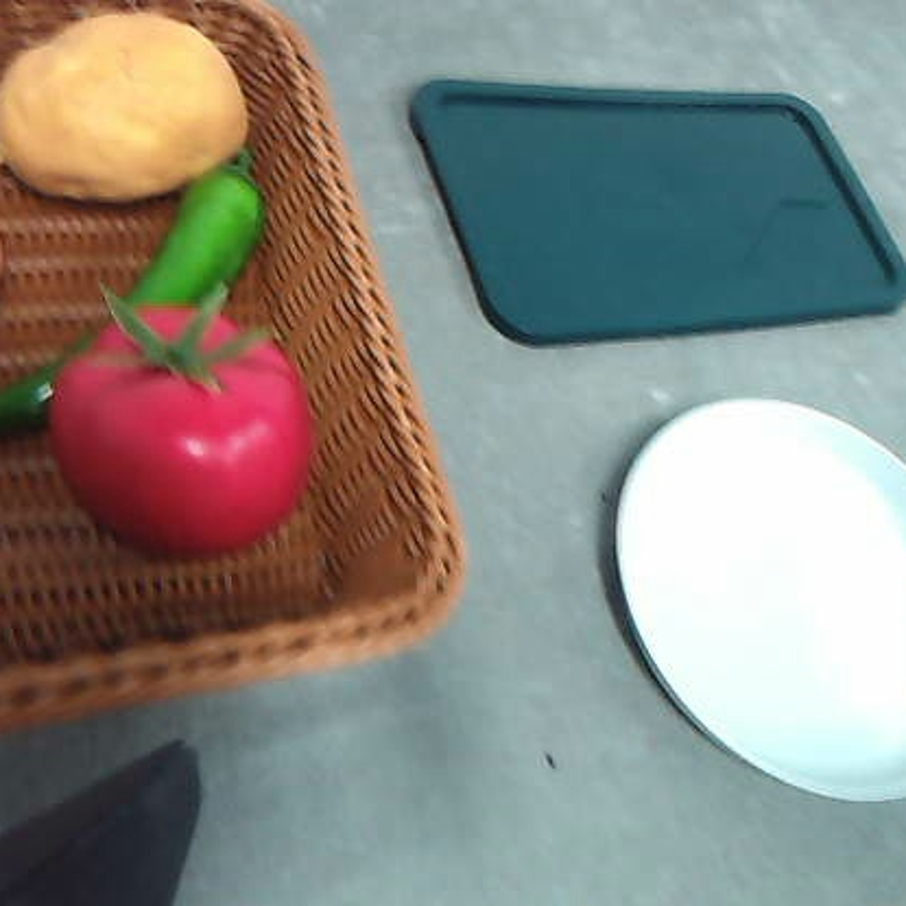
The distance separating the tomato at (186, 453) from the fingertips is 21 cm.
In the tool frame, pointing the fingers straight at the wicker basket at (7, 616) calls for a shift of 18 cm to the left and 7 cm down.
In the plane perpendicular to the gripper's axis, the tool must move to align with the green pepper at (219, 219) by 14 cm to the left and 5 cm up.
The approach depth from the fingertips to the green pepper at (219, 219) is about 29 cm.
